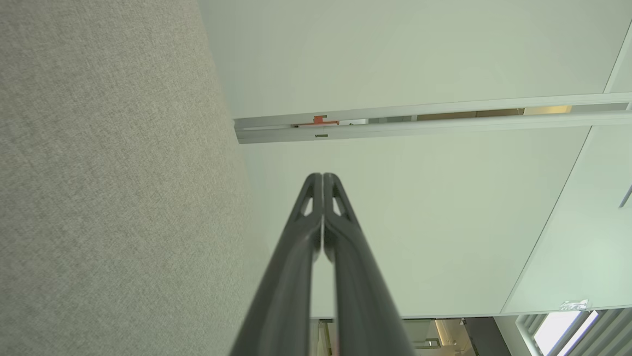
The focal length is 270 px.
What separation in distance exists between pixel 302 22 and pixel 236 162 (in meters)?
0.392

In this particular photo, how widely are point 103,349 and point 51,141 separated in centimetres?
14.4

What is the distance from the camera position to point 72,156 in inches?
6.34

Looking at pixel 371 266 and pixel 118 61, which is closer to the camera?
pixel 371 266

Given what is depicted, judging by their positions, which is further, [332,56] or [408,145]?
[408,145]

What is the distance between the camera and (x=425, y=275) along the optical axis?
3.524 ft

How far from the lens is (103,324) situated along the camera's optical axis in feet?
0.595

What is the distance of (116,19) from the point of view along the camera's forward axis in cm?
19.5

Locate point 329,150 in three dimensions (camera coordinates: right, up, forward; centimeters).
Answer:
(4.0, 8.3, 78.4)

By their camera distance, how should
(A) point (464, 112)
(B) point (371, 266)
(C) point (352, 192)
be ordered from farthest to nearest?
(C) point (352, 192), (A) point (464, 112), (B) point (371, 266)

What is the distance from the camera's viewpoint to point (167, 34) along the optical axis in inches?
10.15

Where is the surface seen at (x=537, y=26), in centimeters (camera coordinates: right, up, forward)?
(50.4, 34.5, 58.0)

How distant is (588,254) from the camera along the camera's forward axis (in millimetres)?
988

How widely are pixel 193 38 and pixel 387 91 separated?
50.2 centimetres

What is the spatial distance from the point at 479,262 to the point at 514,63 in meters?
0.727

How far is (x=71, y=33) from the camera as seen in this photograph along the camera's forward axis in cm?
15.9

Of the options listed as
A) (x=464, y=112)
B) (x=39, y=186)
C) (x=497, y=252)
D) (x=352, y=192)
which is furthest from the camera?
(x=497, y=252)

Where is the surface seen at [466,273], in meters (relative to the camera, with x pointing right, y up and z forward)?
(0.588, -0.375, 1.060)

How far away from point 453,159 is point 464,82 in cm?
22.3

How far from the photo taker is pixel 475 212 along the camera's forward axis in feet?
2.911

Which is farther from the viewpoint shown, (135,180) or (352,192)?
(352,192)

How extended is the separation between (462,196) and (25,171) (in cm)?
95.3

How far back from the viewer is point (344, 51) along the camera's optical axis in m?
0.635
